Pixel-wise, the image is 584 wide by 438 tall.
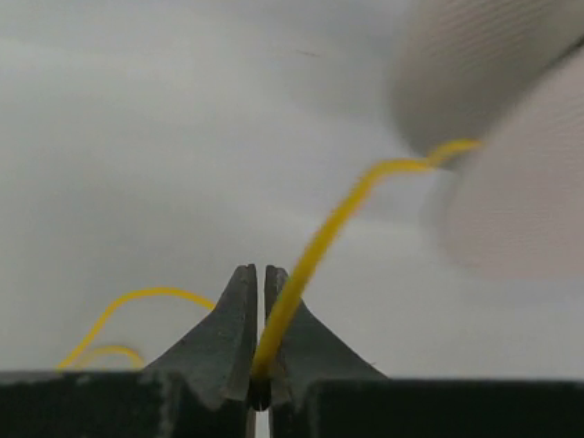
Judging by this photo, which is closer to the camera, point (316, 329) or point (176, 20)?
point (316, 329)

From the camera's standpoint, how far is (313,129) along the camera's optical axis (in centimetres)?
46.7

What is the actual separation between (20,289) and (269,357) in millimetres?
284

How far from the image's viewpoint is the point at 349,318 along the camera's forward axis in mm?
444

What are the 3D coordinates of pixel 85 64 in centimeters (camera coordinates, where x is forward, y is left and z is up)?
(37.2, 14.5, 10.9)

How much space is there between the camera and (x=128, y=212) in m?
0.365

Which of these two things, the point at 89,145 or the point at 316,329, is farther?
the point at 89,145

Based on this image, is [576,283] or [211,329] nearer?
[211,329]

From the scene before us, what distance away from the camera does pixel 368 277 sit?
0.464m

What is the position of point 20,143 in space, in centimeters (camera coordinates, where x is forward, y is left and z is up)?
(33.7, 17.4, 4.9)

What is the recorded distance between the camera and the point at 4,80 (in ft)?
1.117

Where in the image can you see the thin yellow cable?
(332, 234)

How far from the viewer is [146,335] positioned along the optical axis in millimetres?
353

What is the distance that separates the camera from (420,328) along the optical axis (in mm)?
481

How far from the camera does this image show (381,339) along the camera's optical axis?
0.456m

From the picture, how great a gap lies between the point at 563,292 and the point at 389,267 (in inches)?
9.90

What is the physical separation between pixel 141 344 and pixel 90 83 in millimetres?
184

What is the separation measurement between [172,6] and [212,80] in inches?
2.63
